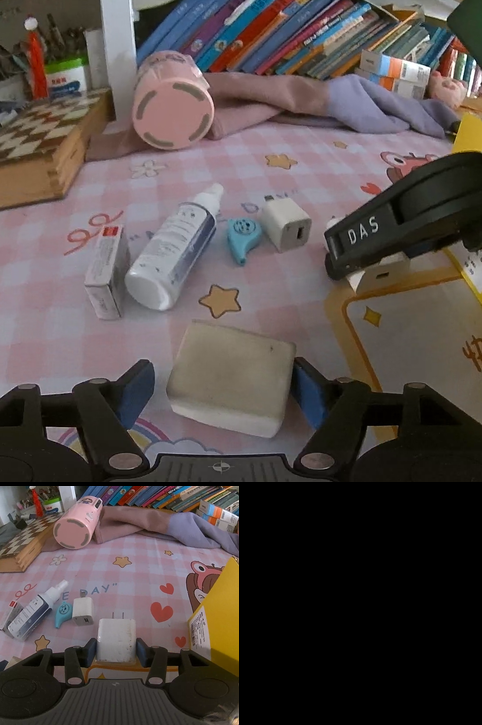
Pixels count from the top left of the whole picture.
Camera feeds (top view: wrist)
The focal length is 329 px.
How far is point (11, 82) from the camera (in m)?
0.453
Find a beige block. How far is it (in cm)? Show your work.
Pixel: (230, 379)
Edges: (173, 362), (289, 394)
Apparent size = √((289 − 173)² + (394 − 362)²) = 120 px
Physical size ≈ 5.1 cm
Depth = focal length × physical size ÷ apparent size = 329 × 5.1 ÷ 120 = 14.0 cm
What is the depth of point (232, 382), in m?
0.132
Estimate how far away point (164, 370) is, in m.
0.173
